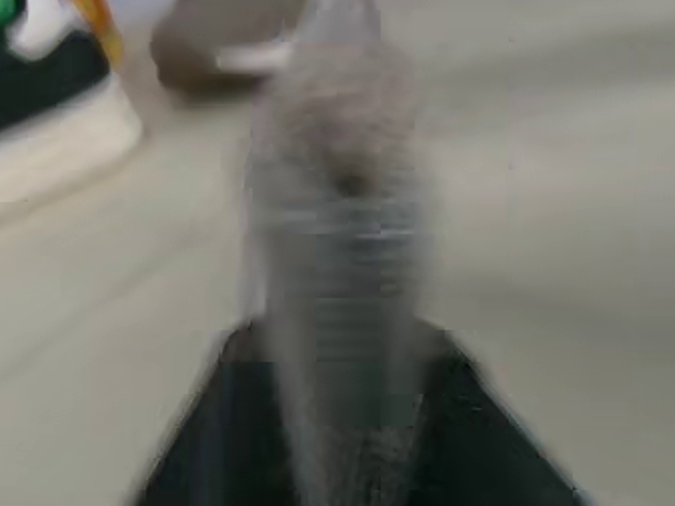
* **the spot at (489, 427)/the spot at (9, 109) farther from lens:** spot at (9, 109)
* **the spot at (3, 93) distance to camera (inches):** 15
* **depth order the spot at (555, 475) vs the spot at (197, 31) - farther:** spot at (197, 31)
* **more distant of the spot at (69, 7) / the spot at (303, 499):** spot at (69, 7)
